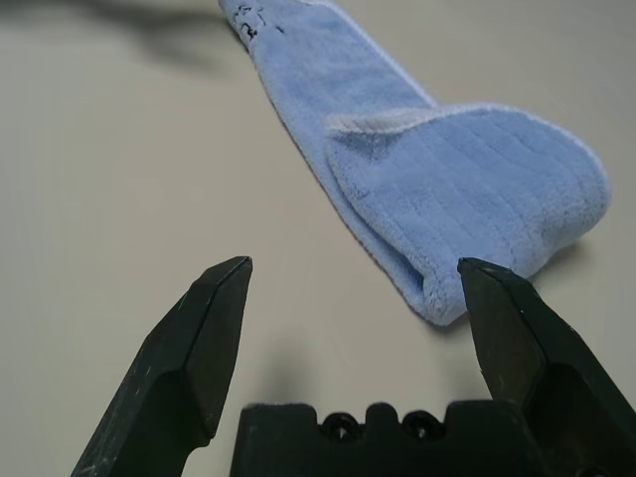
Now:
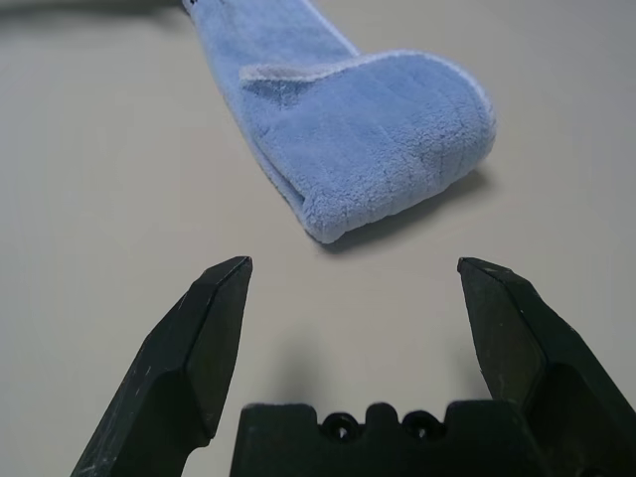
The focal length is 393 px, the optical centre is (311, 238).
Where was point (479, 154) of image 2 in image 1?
[588, 229]
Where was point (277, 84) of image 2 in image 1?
[371, 138]
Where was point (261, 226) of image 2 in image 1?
[335, 285]
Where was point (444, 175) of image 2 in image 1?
[556, 249]
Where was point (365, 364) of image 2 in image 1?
hidden
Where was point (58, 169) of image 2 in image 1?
[99, 211]
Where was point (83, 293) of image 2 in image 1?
hidden
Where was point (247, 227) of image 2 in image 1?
[320, 286]
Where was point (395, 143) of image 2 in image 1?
[519, 218]
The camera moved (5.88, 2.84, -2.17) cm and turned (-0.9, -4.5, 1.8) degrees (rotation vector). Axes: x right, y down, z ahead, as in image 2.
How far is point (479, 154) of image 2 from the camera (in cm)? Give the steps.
Match in image 1: (588, 229)
Lens distortion: small
Corrected for the turn = (588, 229) rotated by (0.9, 4.5, -1.8) degrees = (637, 212)
Shift in x = 637 − 479 = 158 px
Pixels from centre = 637 − 311 = 326 px
Depth = (focal length × move right − pixels from centre × move ahead) / shift = (393 × 5.88 − 326 × (-2.17)) / 158 = (2310.84 − (-707.42)) / 158 = 3018.26 / 158 = 19.1 cm
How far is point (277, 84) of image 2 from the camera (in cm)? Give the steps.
Match in image 1: (371, 138)
Lens distortion: small
Corrected for the turn = (371, 138) rotated by (0.9, 4.5, -1.8) degrees = (400, 127)
Shift in x = 400 − 277 = 123 px
Pixels from centre = 400 − 311 = 89 px
Depth = (focal length × move right − pixels from centre × move ahead) / shift = (393 × 5.88 − 89 × (-2.17)) / 123 = (2310.84 − (-193.13)) / 123 = 2503.97 / 123 = 20.4 cm
